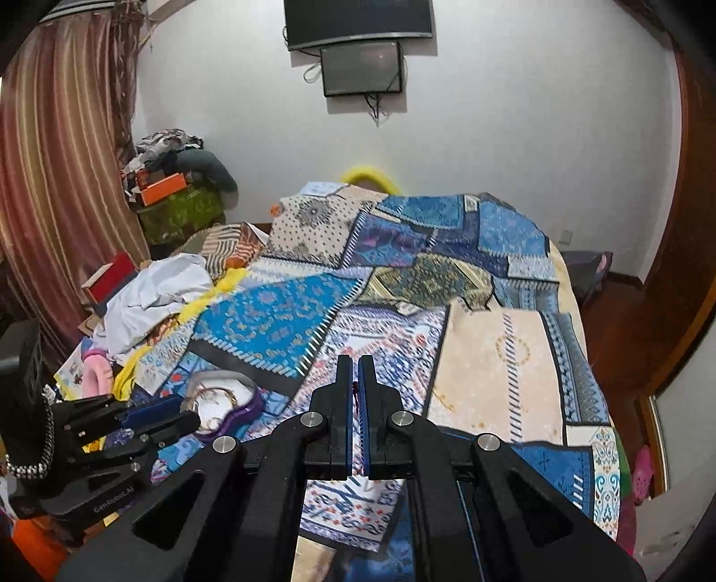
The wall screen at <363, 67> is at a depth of 99 cm.
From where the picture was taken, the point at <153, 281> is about 79 cm away.
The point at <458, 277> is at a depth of 50 cm.
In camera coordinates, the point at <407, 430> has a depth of 7 cm.
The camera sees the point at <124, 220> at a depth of 131 cm.
